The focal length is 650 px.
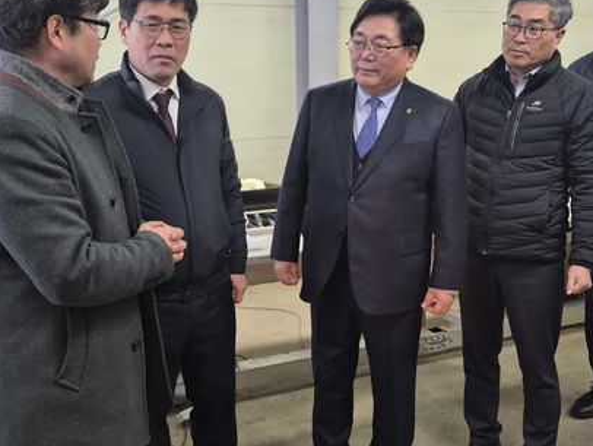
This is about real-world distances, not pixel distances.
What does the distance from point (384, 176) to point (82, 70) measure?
103cm

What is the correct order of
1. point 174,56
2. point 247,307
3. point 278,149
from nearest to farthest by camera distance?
point 174,56 < point 247,307 < point 278,149

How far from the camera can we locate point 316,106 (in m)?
2.19

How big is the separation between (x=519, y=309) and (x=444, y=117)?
29.1 inches

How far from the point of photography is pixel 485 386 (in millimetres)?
2499

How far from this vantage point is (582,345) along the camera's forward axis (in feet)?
12.4

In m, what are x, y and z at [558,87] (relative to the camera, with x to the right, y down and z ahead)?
(0.87, -0.45, 2.18)

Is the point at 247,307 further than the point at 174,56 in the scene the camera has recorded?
Yes

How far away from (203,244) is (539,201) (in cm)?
114

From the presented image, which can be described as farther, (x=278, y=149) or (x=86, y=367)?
(x=278, y=149)

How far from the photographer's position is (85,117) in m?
1.30

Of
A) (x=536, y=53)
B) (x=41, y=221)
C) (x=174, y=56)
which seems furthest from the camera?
(x=536, y=53)

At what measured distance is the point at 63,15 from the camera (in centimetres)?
121

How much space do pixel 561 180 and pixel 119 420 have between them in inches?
64.3

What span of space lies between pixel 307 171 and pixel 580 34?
18.9 ft

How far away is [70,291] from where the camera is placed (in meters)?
1.16

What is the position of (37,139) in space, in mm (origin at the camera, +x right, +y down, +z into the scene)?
(-456, -147, 1142)

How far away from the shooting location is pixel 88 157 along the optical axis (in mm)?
1275

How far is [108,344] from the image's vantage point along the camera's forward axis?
1.30 m

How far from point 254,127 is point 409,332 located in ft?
11.6

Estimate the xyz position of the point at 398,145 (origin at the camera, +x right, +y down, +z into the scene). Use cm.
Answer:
(31, -24, 203)

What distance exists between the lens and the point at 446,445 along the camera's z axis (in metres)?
2.73

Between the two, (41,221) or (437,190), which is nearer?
(41,221)
